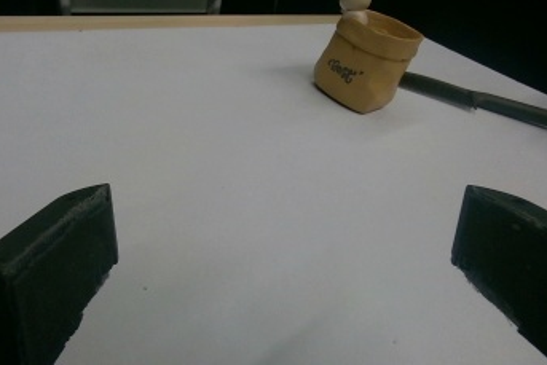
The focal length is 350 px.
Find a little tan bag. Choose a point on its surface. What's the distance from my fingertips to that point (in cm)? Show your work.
Where the fingertips would meet: at (283, 196), depth ≈ 11.4 cm
Little tan bag: at (369, 51), depth ≈ 30.8 cm
Forward = object depth - fingertip depth = 30.8 - 11.4 = 19.4 cm
Right of the fingertips ≈ 9.3 cm
Down from the fingertips ≈ -11.6 cm
Distance = √(forward² + right² + down²) = √(19.4² + 9.3² + (-11.6)²) = 24.4 cm
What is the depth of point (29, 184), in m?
0.193
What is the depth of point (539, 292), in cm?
6.9
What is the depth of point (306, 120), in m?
0.315
